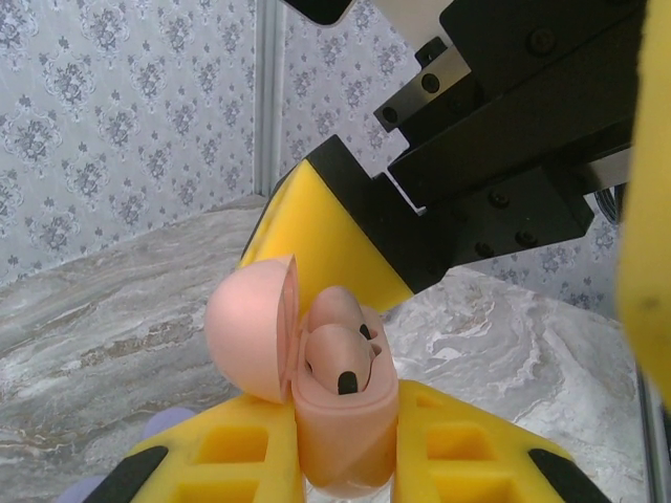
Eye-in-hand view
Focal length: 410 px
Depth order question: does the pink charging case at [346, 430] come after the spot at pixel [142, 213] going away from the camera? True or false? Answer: false
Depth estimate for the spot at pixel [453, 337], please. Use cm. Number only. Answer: 51.8
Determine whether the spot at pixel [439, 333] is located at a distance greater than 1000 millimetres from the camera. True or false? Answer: false
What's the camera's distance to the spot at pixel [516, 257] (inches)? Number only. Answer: 28.0
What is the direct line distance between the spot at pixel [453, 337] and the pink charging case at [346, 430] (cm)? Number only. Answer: 48.3
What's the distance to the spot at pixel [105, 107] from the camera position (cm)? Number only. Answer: 57.2
